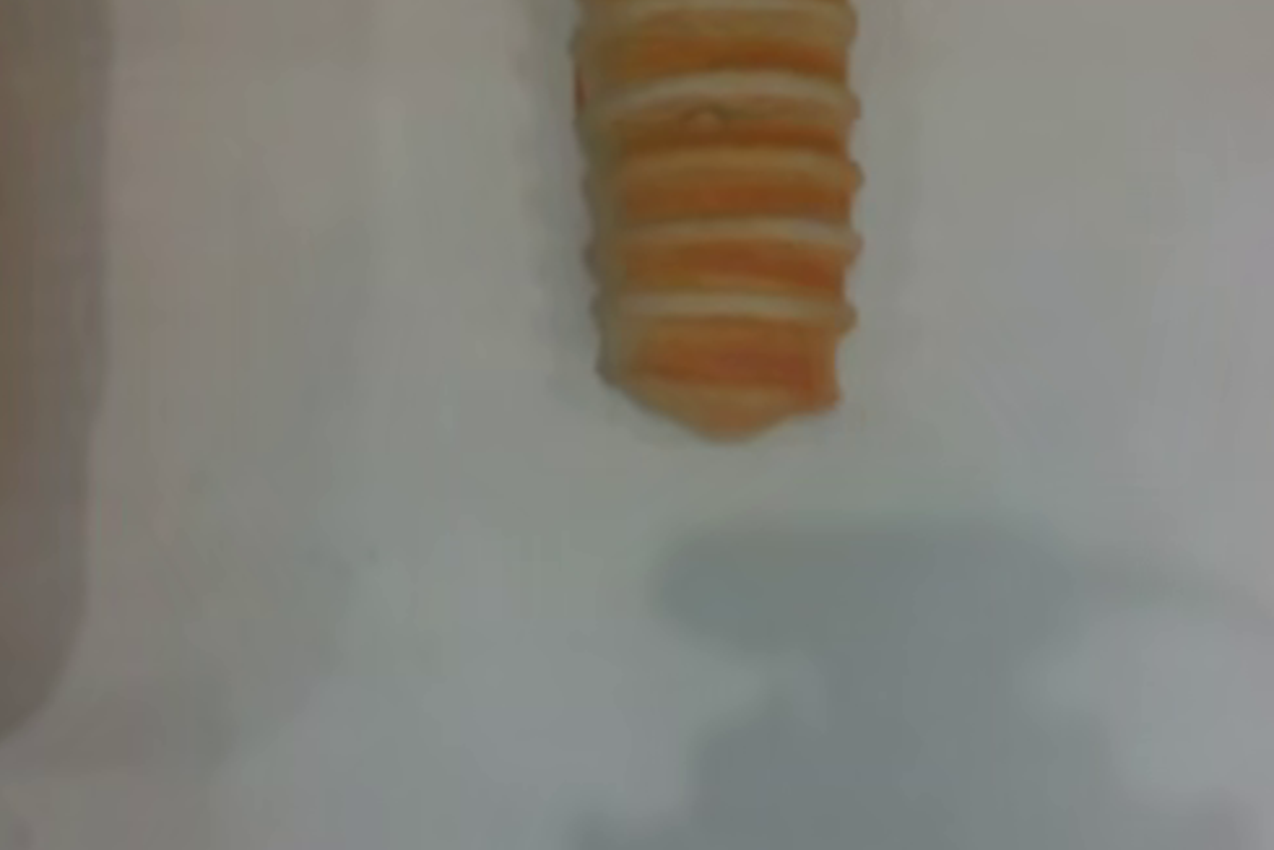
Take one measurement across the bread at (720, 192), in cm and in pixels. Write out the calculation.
True span: about 6.0 cm
Endpoints: (590, 197), (855, 188)
Span in pixels = sqrt((855 - 590)^2 + (197 - 188)^2) = 265 px
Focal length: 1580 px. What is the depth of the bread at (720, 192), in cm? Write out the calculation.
Distance from the camera = focal length * true span / span in pixels = 1580 * 6.0 / 265 = 35.8 cm
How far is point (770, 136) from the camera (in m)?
0.35
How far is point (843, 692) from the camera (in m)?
0.39
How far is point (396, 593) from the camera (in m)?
0.38
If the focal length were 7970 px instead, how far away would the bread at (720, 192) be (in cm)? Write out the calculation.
Distance from the camera = focal length * true span / span in pixels = 7970 * 6.0 / 265 = 180.5 cm
